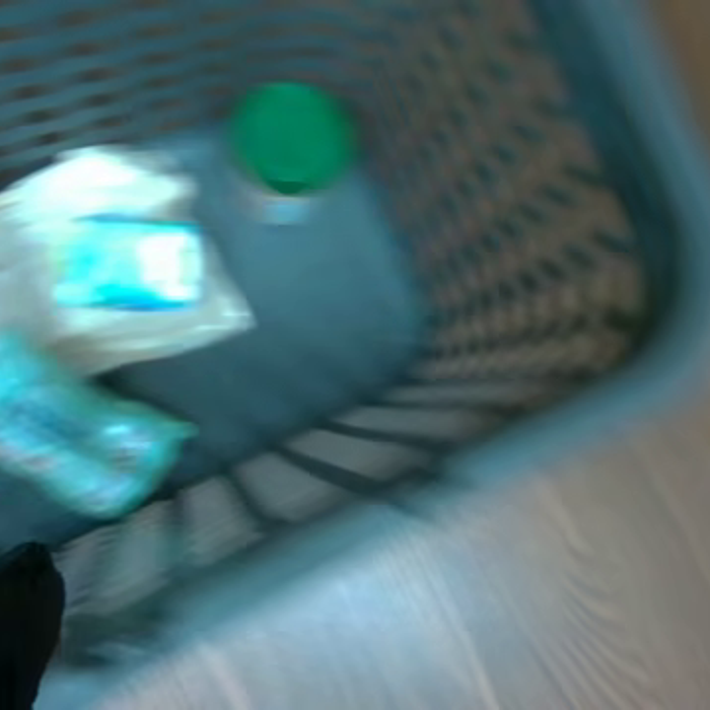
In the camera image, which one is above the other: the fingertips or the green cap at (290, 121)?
the green cap at (290, 121)

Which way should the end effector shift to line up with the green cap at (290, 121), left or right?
left

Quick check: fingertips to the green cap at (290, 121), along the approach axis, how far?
352 millimeters

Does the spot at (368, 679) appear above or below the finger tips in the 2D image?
below

